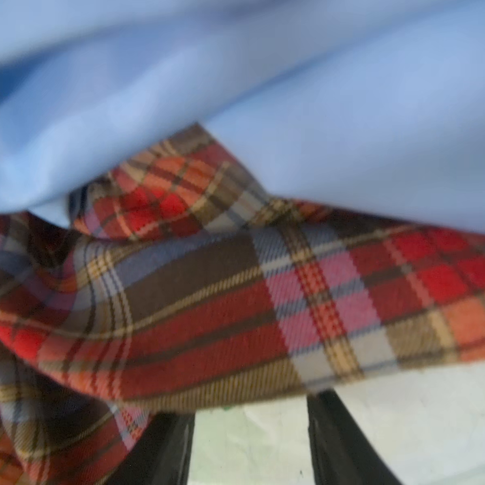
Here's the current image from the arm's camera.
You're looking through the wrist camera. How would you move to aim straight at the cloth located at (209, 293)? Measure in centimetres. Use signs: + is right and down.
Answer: -1.0, -4.5
